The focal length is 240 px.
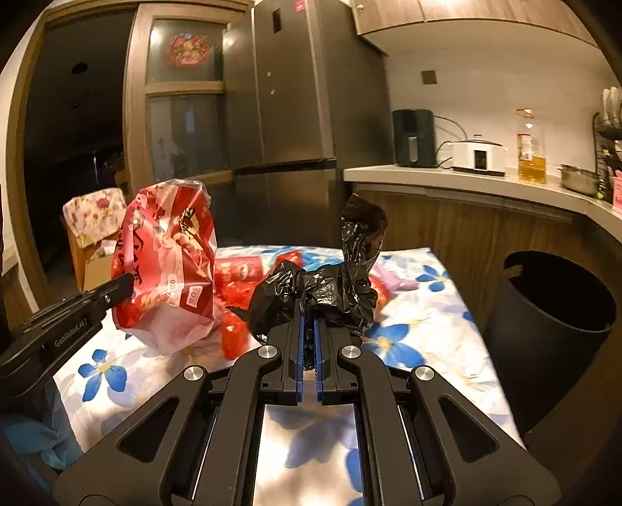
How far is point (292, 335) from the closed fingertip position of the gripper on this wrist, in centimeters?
4.0

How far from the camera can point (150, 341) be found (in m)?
0.157

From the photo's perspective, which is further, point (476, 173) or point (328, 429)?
point (476, 173)

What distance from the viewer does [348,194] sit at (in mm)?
994

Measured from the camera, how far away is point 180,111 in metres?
1.064

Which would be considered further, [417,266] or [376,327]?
[417,266]

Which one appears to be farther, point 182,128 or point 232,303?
point 182,128

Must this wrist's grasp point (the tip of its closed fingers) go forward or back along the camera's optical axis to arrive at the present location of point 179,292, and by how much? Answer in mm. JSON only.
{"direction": "forward", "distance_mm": 25}

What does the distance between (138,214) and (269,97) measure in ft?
3.306

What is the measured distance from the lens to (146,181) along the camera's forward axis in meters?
1.006

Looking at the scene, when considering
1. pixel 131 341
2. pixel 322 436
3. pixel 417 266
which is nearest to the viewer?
pixel 322 436

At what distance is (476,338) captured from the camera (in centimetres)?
24.3

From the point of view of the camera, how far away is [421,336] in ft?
0.856

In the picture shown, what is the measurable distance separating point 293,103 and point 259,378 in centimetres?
101.6

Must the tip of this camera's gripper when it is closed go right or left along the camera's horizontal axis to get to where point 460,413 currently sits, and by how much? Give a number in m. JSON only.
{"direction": "right", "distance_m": 0.043}

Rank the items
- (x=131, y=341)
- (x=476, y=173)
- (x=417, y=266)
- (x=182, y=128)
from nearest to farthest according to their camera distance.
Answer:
(x=131, y=341)
(x=417, y=266)
(x=476, y=173)
(x=182, y=128)

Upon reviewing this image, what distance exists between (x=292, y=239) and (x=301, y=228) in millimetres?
91

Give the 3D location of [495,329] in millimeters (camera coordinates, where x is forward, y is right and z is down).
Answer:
(227, 248, 108)

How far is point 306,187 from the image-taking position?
3.193 feet

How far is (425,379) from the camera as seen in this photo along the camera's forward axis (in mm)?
60

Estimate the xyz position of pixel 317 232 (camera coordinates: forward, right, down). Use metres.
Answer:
(1.020, 0.039, -0.065)

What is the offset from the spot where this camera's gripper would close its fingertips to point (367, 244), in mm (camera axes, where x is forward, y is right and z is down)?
(2, 33, -38)

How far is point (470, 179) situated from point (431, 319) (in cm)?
58.6

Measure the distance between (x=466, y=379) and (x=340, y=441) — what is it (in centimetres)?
14.9

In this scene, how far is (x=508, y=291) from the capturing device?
20.2cm

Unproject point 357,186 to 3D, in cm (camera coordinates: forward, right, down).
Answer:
(95.6, 20.9, -25.6)

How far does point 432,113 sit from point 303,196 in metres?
0.811
